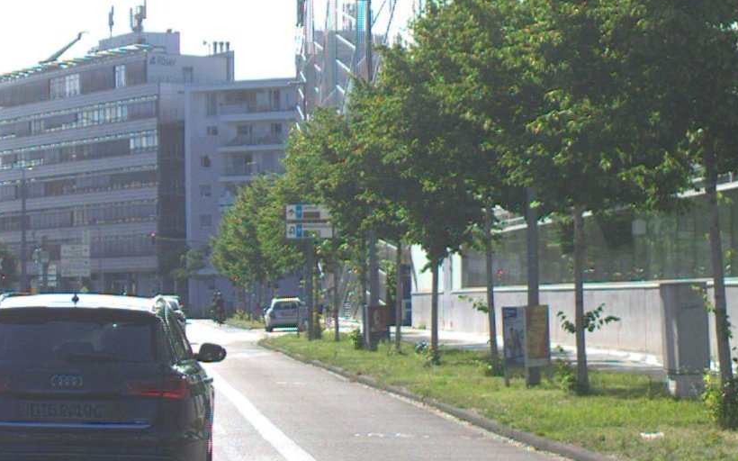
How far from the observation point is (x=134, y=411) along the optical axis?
19247 mm

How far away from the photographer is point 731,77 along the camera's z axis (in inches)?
1142

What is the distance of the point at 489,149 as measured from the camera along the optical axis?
49.2 m

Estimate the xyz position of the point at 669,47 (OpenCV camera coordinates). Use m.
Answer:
(2.79, -1.69, 28.97)

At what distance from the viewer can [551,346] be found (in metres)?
45.0

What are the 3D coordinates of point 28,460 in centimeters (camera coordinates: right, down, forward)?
(-213, 143, 1923)

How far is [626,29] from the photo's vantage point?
29.9 metres

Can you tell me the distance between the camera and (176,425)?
1934 centimetres

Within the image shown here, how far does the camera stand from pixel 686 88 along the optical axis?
2966 centimetres

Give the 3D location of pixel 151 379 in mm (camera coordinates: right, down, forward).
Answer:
(-1360, 921, 19217)

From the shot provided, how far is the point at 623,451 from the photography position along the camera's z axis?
2747 cm

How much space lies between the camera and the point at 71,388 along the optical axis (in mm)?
19309
